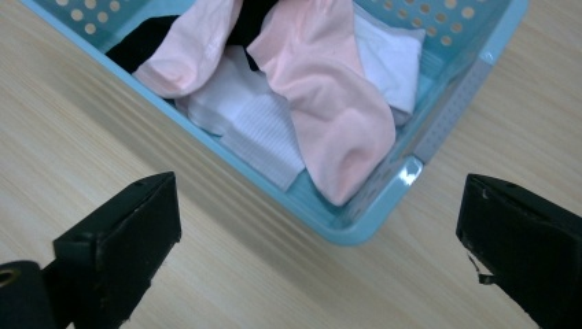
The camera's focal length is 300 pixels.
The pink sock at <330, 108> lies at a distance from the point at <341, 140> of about 1.1 inches.
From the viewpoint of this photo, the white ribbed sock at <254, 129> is 9.6 inches away.
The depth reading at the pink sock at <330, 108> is 9.3 inches.
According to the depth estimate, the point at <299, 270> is 9.0 inches from the camera.
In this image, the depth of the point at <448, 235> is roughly 9.2 inches.
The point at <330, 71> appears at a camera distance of 9.4 inches.
